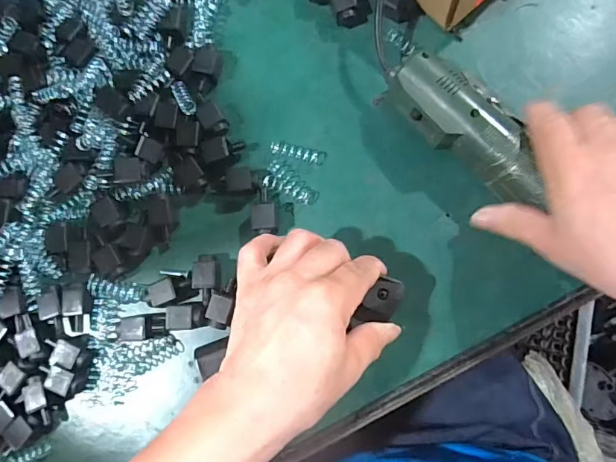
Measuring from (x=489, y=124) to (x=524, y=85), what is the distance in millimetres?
75

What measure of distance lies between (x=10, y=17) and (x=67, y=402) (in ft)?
1.069

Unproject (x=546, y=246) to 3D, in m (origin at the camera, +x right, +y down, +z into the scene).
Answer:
(0.140, 0.009, 0.273)

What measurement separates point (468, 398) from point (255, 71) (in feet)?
1.161

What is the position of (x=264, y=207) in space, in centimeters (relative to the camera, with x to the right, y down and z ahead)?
(-3.3, -1.7, 33.4)

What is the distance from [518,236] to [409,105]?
114mm

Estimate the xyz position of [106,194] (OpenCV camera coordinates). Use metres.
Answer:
(-0.161, -0.029, 0.350)

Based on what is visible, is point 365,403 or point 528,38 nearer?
point 365,403

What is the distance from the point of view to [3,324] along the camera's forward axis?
345 mm

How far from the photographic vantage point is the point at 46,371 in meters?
0.338

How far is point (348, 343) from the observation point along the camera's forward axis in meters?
0.270

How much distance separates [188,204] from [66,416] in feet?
0.635

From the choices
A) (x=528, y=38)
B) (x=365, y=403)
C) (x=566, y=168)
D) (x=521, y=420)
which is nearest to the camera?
(x=566, y=168)

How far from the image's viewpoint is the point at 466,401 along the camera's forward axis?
430mm

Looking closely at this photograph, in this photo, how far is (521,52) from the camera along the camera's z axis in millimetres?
354

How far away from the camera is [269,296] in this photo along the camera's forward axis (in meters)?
0.262

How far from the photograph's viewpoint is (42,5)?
382mm

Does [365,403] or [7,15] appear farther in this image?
[7,15]

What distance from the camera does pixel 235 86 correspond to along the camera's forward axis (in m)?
0.376

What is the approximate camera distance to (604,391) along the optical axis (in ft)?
2.505

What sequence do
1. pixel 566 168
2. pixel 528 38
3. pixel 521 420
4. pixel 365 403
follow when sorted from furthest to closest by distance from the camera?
pixel 521 420, pixel 528 38, pixel 365 403, pixel 566 168

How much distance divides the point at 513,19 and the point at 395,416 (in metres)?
0.363
